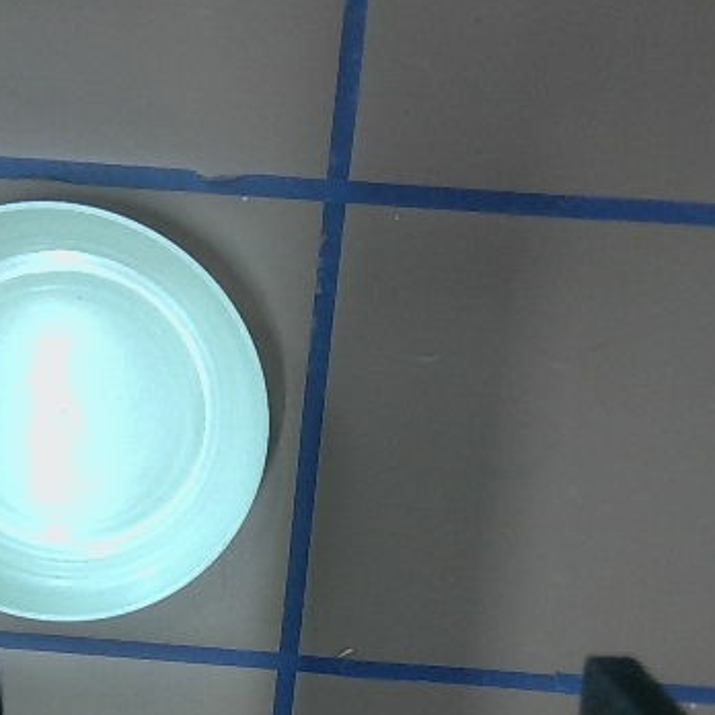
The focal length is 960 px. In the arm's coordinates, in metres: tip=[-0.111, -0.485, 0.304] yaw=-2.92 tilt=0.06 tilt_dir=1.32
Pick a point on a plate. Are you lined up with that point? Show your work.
Plate: pixel (54, 397)
Spot straight below the gripper: (275, 362)
Error right in the image ≈ -0.104 m
Error up in the image ≈ -0.013 m
Image right, in the arm's axes = (cos(yaw), sin(yaw)) = (cos(-2.92), sin(-2.92)) = (-0.976, -0.220)
Image up, in the arm's axes = (-sin(yaw), cos(yaw)) = (0.220, -0.976)
Move = error right × image right + error up × image up = -0.104 × (-0.976, -0.220) + (-0.013) × (0.220, -0.976) = (0.099, 0.036) m
Goal = tip + move = (-0.111, -0.485) + (0.099, 0.036) = (-0.012, -0.449) m
Length of the move = √(0.099² + 0.036²) = 0.105 m
Lined up (within 0.02 m)? 0.105 ≥ 0.02, so no
